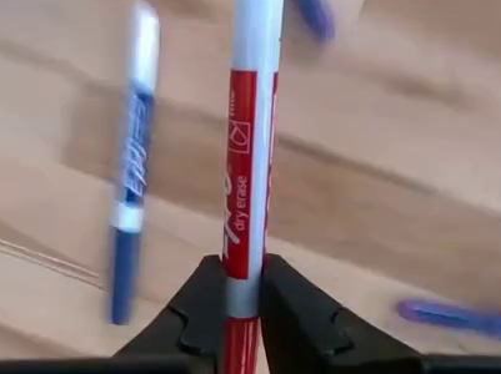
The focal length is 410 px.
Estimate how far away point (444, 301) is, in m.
0.195
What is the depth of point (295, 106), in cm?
17.4
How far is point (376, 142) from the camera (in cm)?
17.7
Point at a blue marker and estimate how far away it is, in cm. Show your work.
Pixel: (129, 165)
Endpoints: (118, 324), (147, 7)
Apparent size = sqrt((147 - 118)^2 + (324 - 7)^2) = 318 px
Physical size: about 14.3 cm
Distance from the camera = focal length * physical size / apparent size = 410 * 14.3 / 318 = 18.4 cm
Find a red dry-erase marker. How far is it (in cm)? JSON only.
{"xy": [245, 165], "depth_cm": 8.6}
